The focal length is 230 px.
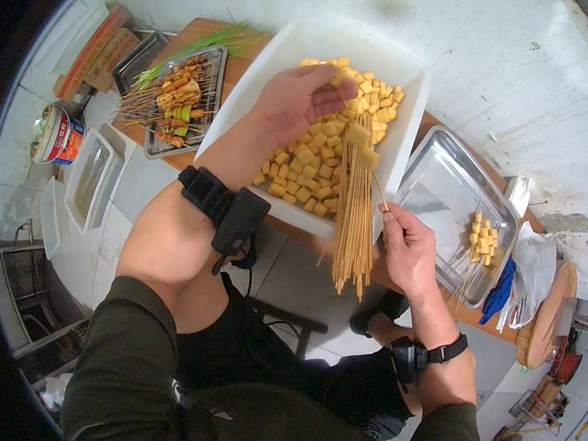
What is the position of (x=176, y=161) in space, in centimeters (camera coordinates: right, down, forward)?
(-27.8, -13.3, 46.1)

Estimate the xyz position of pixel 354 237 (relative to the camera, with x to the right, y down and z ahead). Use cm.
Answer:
(8.9, 2.5, 32.3)

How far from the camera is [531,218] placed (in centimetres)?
42.9

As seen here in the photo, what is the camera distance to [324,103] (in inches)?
10.32

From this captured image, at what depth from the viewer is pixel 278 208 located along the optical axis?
347mm

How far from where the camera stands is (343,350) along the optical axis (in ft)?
2.348

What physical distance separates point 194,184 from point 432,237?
0.285 metres

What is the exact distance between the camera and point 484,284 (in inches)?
16.47

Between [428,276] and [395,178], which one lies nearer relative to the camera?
[428,276]

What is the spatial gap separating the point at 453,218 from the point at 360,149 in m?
0.371

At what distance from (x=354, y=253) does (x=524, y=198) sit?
0.584m

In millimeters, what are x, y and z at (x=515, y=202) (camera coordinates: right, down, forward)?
(605, -53, 396)

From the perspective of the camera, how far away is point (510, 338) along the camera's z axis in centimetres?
42.7

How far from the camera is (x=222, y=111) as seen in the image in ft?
1.115

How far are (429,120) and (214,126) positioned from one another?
0.516 m

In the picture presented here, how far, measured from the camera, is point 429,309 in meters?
0.236

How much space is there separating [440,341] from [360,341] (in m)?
0.575

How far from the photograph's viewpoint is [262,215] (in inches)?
9.30

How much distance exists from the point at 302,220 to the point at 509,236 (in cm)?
59.5
